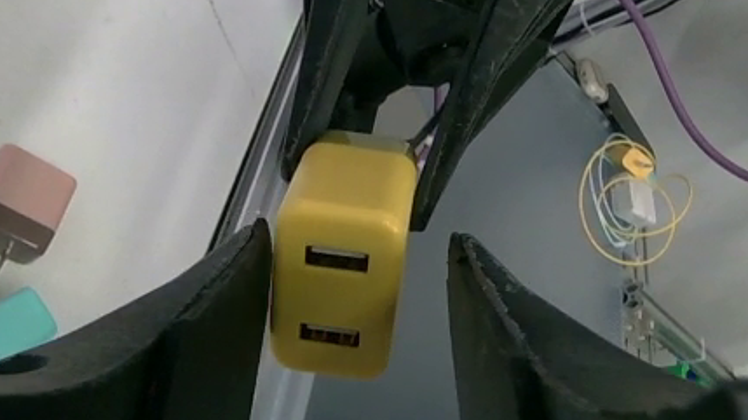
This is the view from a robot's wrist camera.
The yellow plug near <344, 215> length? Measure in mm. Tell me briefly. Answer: Estimated 54 mm.
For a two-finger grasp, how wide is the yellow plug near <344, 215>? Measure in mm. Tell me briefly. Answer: Something like 25 mm.
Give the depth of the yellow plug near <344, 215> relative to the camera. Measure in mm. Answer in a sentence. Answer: The yellow plug near <344, 215> sits about 131 mm away.
